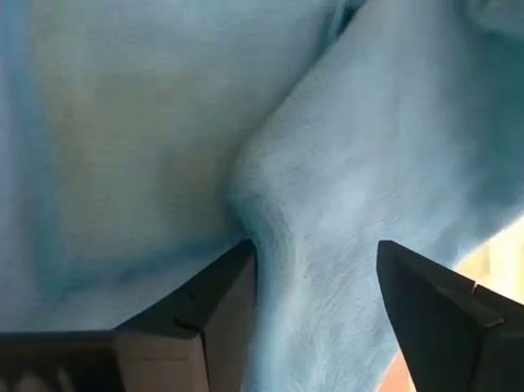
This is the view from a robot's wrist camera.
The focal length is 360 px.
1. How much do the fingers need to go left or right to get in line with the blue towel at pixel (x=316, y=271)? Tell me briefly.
Estimate: 2 millimeters left.
